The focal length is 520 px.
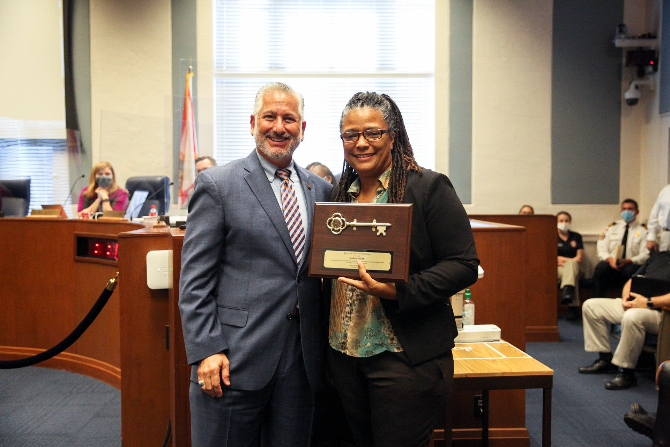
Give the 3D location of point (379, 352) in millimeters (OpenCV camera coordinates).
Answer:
(120, 349, 1405)

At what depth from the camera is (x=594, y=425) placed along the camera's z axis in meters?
3.07

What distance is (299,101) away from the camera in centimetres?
161

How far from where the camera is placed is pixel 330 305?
1.56 meters

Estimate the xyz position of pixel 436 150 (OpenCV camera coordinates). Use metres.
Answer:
(1.40, -1.01, 7.20)

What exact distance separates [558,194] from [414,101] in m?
2.39

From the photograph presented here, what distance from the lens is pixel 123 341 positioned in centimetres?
239

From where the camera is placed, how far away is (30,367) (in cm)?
415

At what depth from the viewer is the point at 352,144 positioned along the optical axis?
1.45 m

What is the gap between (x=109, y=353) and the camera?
3.67 meters

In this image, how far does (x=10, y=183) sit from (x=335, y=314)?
567cm

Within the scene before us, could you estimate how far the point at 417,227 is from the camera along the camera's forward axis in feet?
4.64

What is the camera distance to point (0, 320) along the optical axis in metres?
4.21

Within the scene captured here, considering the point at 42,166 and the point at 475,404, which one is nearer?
the point at 475,404

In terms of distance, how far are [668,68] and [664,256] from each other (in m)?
4.06

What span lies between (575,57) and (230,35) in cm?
476

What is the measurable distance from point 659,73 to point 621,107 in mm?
595

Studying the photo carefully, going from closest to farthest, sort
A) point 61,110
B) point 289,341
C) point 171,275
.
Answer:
point 289,341, point 171,275, point 61,110

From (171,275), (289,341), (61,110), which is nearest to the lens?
(289,341)

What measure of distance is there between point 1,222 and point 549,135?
6.53 m

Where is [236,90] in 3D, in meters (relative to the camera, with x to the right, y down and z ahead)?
(-1.38, -1.85, 7.26)

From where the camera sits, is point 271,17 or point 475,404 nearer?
point 475,404
